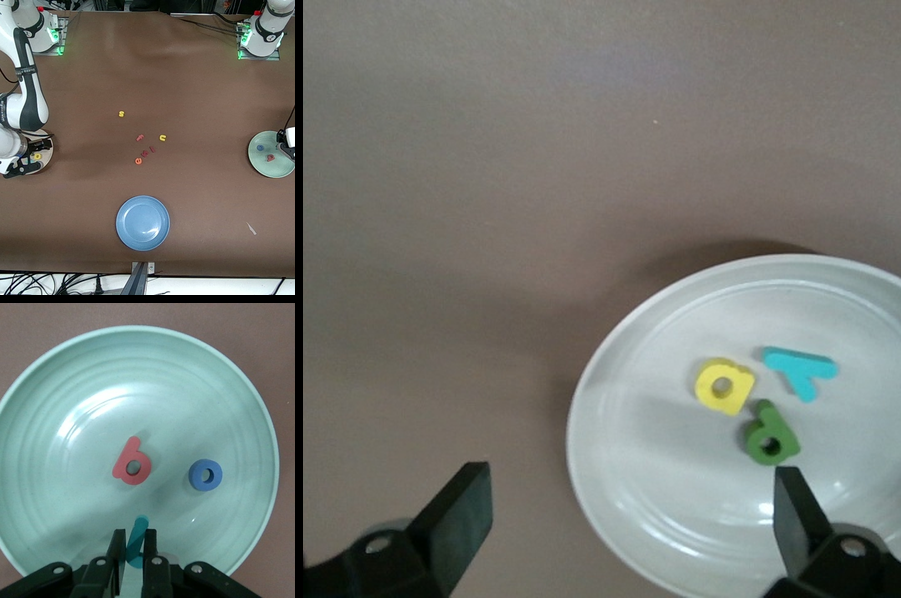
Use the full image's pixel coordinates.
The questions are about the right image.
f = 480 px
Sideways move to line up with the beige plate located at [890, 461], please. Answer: 126 millimeters to the right
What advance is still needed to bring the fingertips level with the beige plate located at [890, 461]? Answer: Roughly 78 millimeters
